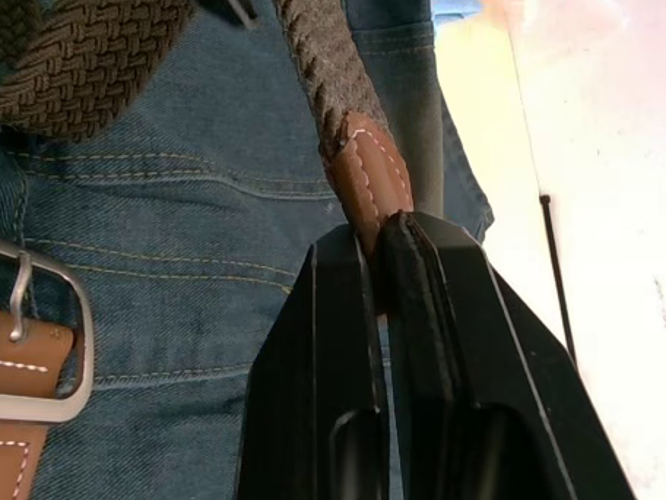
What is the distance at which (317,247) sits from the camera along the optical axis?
8.3 centimetres

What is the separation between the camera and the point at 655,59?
1.844 ft

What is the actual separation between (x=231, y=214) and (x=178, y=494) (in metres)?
0.103

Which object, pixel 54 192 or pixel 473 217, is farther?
pixel 473 217

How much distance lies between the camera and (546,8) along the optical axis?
620 millimetres

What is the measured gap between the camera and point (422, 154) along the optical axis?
0.329 meters

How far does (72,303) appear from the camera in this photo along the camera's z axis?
166mm

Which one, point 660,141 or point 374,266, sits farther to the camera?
point 660,141

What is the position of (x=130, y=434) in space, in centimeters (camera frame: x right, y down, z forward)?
(-6.2, 5.6, 17.8)

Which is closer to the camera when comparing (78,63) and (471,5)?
(78,63)

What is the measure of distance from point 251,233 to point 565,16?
1.746ft

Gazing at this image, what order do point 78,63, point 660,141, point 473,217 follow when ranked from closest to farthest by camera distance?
point 78,63
point 473,217
point 660,141

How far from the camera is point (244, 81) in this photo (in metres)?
0.257

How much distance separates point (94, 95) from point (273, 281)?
114 millimetres

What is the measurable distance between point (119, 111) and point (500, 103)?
1.593ft

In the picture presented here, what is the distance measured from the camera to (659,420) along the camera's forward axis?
559 mm

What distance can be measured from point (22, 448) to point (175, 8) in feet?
0.375

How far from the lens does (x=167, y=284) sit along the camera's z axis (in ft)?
0.656

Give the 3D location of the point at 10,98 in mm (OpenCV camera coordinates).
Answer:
(-81, -38, 142)

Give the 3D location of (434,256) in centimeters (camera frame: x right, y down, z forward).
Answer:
(1.4, 0.1, 7.7)

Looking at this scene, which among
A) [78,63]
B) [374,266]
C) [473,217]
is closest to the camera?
[374,266]

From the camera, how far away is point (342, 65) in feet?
0.348

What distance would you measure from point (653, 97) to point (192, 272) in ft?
1.781
